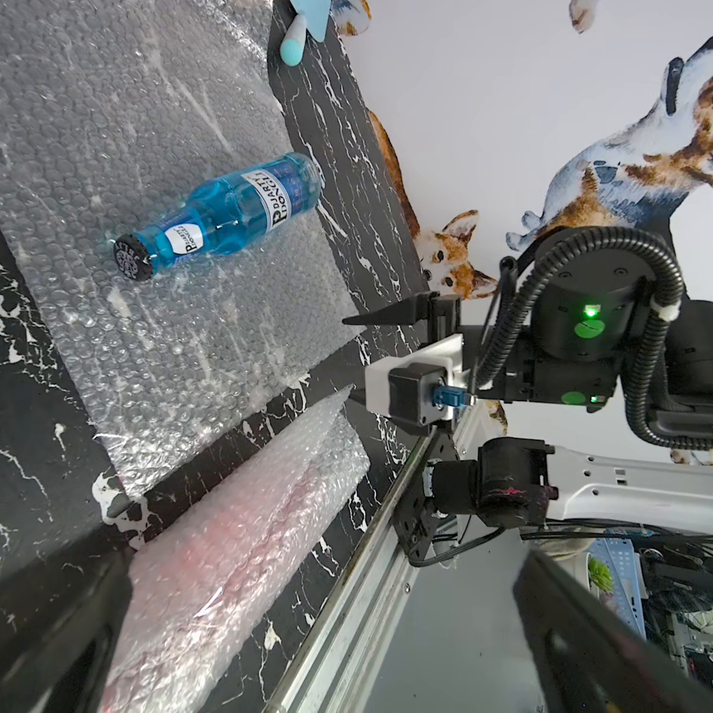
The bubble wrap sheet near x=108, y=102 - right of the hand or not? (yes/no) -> no
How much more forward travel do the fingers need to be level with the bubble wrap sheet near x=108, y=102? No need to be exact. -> 27 cm
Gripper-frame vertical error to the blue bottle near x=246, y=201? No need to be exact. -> 5 cm up
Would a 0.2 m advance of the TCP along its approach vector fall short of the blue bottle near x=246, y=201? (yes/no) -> yes
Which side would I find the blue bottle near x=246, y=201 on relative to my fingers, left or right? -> left
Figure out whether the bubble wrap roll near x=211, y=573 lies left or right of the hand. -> left
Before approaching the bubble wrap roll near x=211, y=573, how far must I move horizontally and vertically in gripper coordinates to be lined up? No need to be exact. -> 6 cm to the left and 11 cm down
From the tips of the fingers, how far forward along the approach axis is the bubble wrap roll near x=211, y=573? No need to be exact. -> 8 cm
